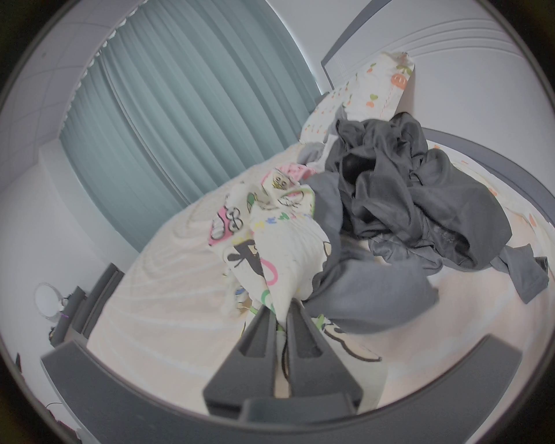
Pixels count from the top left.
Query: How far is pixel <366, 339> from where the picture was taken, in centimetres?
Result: 10.6 centimetres
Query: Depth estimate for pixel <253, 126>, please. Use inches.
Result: 46.0 inches
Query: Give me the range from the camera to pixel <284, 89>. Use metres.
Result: 1.034 metres
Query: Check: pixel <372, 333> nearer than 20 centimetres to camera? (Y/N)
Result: Y
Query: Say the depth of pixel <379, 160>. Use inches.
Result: 4.9 inches
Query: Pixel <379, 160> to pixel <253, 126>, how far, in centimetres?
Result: 134.1 centimetres
